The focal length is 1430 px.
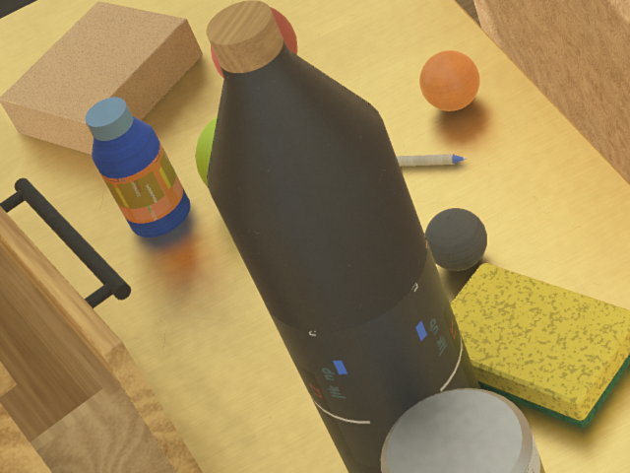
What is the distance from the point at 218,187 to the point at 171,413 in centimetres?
28.2

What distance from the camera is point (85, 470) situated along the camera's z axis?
0.747 metres

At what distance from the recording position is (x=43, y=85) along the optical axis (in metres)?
1.136

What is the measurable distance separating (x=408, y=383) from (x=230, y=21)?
0.215m

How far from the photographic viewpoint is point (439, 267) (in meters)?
0.916

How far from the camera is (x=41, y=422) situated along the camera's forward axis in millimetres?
907

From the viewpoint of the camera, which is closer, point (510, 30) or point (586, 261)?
point (586, 261)

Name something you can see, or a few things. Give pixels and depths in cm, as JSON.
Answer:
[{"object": "sponge", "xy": [542, 343], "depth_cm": 81.5}]

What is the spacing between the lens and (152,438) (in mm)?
763

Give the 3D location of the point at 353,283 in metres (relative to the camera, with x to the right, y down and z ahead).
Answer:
(0.018, 0.022, 0.669)

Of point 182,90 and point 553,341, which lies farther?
point 182,90

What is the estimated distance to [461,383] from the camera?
75.4 cm

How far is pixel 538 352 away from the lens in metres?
0.811

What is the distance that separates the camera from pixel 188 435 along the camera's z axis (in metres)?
0.882

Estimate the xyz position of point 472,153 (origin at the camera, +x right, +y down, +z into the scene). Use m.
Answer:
(0.109, -0.057, 0.983)

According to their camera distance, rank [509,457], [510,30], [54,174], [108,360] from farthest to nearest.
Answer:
[510,30] > [54,174] > [108,360] > [509,457]

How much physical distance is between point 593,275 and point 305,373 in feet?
0.747

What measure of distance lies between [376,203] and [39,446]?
0.219 m
